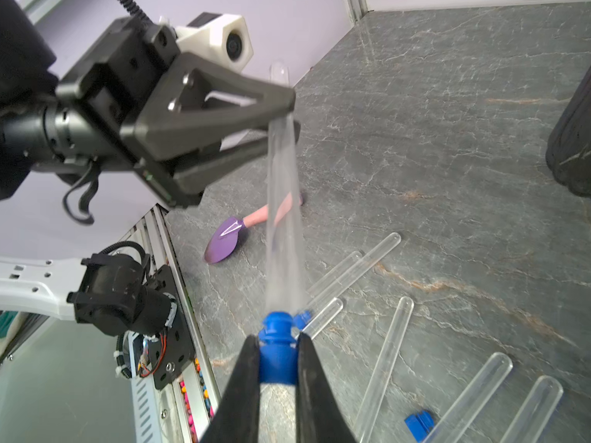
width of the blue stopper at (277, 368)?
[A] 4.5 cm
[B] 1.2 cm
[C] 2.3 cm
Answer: B
